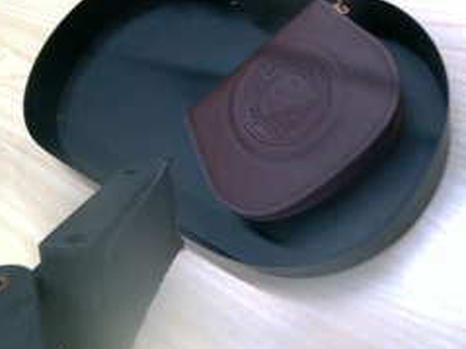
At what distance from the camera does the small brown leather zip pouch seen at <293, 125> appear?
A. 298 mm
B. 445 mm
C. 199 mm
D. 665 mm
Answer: C
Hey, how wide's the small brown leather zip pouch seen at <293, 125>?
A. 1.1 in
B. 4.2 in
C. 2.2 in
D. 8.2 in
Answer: B
